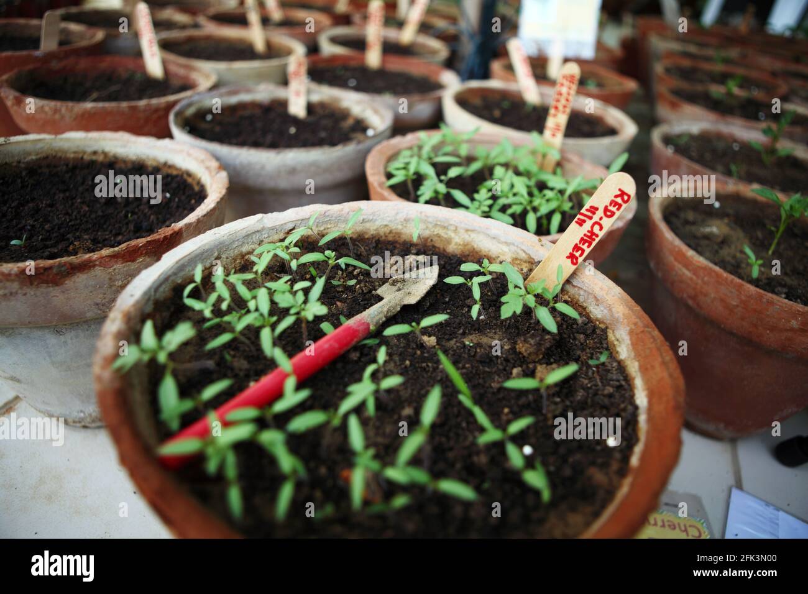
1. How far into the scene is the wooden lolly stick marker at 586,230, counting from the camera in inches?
11 inches
